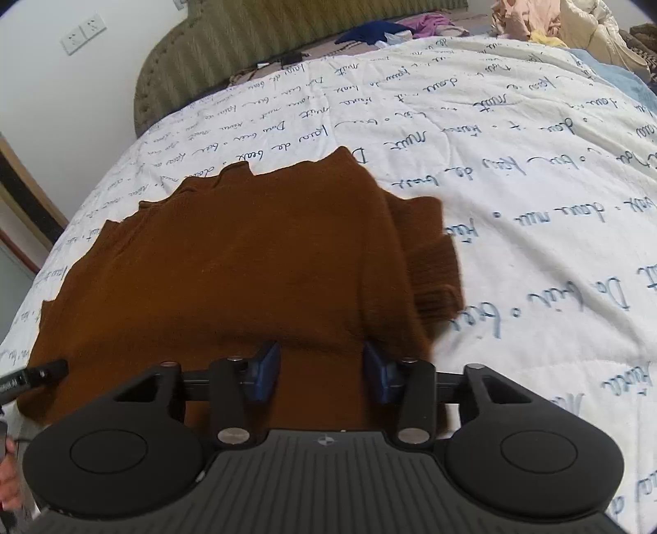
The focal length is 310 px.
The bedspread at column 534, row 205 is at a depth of 18.7 cm.
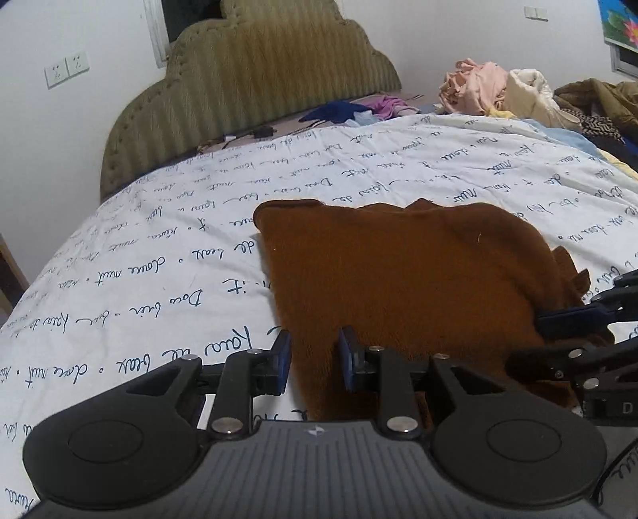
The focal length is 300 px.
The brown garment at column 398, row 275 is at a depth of 19.3 cm.
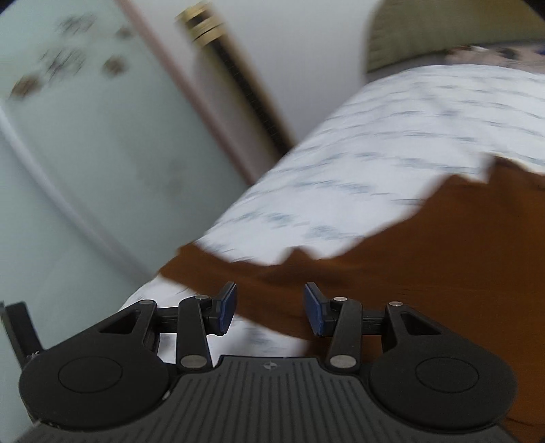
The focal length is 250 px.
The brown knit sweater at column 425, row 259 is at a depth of 18.4 cm.
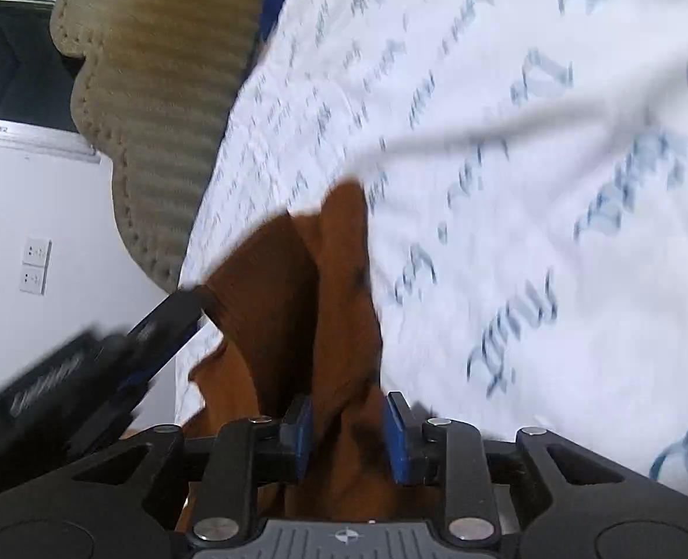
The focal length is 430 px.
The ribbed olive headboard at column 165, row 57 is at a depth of 120.9 cm.
